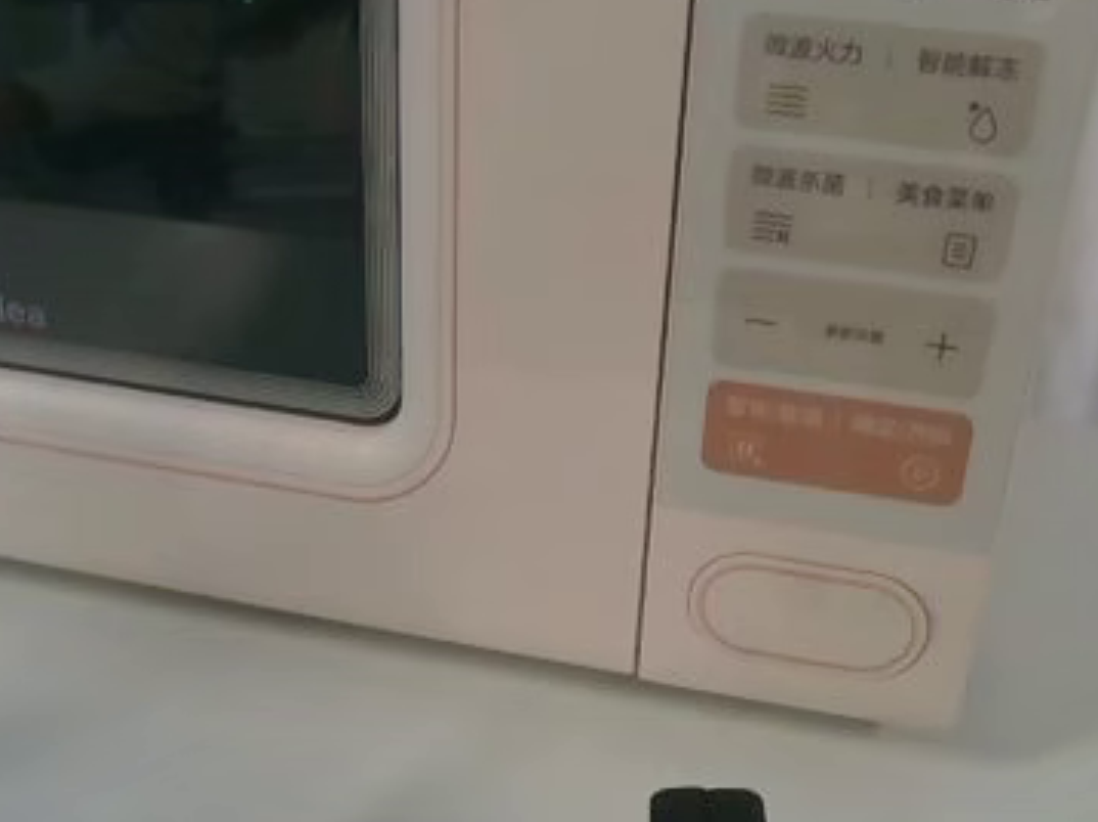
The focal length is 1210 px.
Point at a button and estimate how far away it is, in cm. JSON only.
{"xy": [765, 608], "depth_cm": 29.3}
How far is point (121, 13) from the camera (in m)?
0.272
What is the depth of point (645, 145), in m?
0.254
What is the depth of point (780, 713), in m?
0.325
